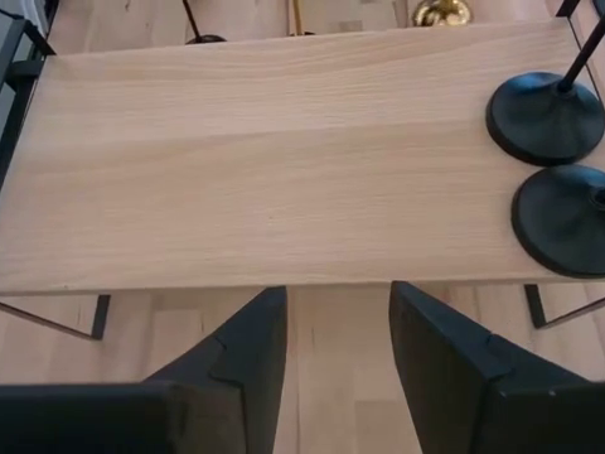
The image puts the surface at (450, 203) at a depth of 25 centimetres.
The surface at (600, 204) lies at roughly 22 centimetres from the camera.
Of the surface at (494, 346) and the surface at (115, 183), the more distant from the viewpoint is the surface at (115, 183).
Going straight from the surface at (180, 241) to the surface at (494, 346) covers 22 centimetres.
From the viewpoint of this photo, the surface at (351, 72) is 30 centimetres away.
From the viewpoint of this photo, the surface at (180, 241) is 26 centimetres away.
In camera coordinates, the surface at (577, 163) has a depth of 25 centimetres.
